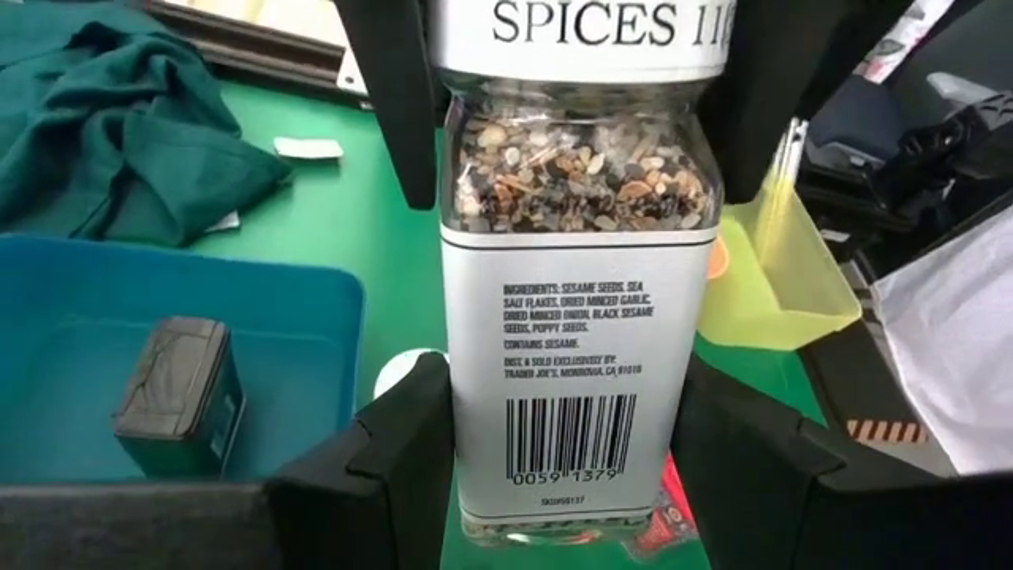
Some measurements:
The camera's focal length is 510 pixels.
Jaw opening for the barcode?
2.1 centimeters.
how far away is the white label seen at (540, 40) from the camera in this shot
6.0 centimeters.
Please tell me the depth of the barcode as seen from the camera.
8.9 centimeters.
